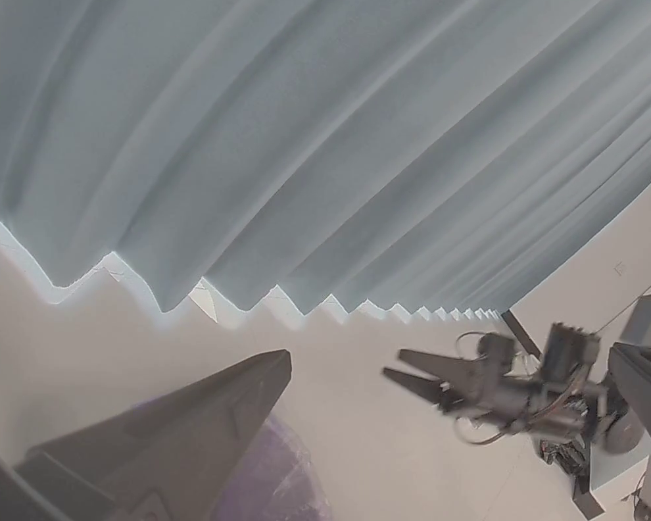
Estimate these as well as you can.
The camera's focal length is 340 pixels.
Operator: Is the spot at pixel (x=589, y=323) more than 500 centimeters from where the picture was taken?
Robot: no
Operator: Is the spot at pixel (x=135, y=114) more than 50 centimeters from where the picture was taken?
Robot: no
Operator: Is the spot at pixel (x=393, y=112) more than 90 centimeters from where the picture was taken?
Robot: no
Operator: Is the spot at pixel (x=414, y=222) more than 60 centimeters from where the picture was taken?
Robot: yes
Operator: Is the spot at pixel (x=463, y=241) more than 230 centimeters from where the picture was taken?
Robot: no
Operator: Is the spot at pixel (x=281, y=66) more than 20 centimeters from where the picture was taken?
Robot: yes
